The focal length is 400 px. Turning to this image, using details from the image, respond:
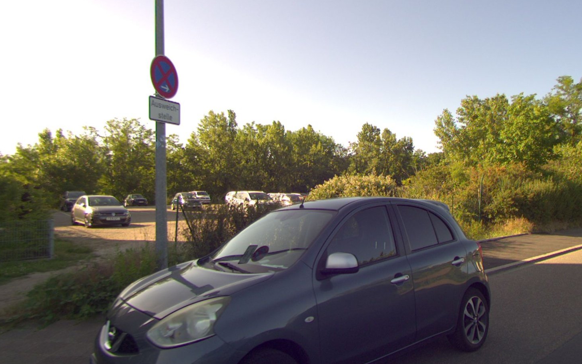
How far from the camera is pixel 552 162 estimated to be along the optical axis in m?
20.8

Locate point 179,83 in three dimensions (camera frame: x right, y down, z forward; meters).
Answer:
(-1.67, -1.43, 6.09)

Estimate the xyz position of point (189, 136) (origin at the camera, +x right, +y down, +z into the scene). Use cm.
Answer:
(-1951, -840, 7777)

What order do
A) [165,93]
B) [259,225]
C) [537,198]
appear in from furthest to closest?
[537,198]
[165,93]
[259,225]

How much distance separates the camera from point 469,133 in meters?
34.8

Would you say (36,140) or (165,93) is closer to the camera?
(165,93)

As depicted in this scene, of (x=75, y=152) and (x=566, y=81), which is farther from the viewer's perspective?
(x=75, y=152)

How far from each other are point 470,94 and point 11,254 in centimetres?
3927

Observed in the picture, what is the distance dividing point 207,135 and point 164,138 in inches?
323

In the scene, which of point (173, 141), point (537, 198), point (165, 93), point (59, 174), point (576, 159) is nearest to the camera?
point (165, 93)

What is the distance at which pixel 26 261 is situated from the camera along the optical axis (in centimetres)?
901

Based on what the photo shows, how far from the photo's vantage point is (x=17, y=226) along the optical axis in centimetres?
923

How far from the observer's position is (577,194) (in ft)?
54.9

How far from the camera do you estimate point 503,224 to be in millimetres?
14454

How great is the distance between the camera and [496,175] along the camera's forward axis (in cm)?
1588

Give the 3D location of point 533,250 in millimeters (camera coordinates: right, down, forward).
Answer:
(6231, 1703, 9853)

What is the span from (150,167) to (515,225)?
64.0m

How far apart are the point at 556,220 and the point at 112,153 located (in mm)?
65793

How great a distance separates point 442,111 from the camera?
1414 inches

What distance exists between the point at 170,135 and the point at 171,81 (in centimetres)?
7181

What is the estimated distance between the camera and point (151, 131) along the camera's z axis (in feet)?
231

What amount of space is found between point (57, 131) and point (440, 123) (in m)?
43.4

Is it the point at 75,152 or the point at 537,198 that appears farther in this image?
the point at 75,152
